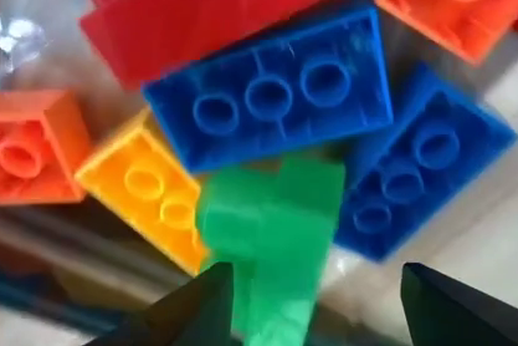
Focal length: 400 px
Query: Sweeping your eyes right to left across the picture, which one do you see second, the orange brick at pixel column 15, row 131 or the blue brick at pixel column 286, row 93?
A: the blue brick
B: the orange brick
Result: B
Query: If the arm carries something sideways from the orange brick at pixel column 15, row 131 to the blue brick at pixel column 286, row 93, which direction does it move across the picture, right or left?
A: right
B: left
Result: A
Query: If the image is covered over from the top downward, is the green block at pixel column 267, row 212 hidden before the blue brick at pixel column 286, row 93?
A: no
B: yes
Result: A
